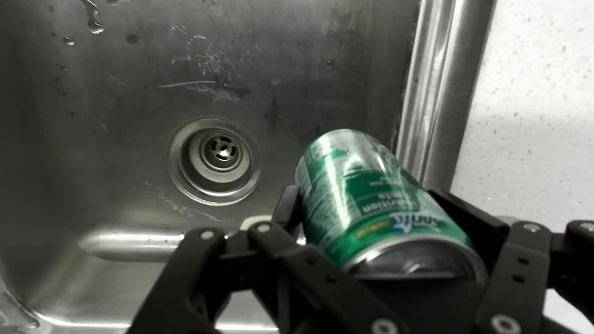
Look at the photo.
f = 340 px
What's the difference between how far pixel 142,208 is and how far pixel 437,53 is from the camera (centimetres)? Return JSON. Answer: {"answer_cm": 19.8}
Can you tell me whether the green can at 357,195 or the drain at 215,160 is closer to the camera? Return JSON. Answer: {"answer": "green can"}
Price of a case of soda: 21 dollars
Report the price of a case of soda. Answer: A case of soda costs 21 dollars.
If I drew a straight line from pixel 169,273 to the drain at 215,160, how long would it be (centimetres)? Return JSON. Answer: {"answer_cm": 36.7}
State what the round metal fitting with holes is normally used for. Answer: It lets water drain away.
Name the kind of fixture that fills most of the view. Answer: A stainless steel sink
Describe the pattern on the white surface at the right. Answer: Small scattered speckles
